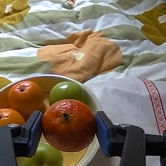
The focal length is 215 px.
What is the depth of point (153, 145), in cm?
8.8
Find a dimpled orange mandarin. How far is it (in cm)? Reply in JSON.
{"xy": [68, 126], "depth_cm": 12.0}
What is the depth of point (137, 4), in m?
0.907
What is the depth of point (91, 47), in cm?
72.6
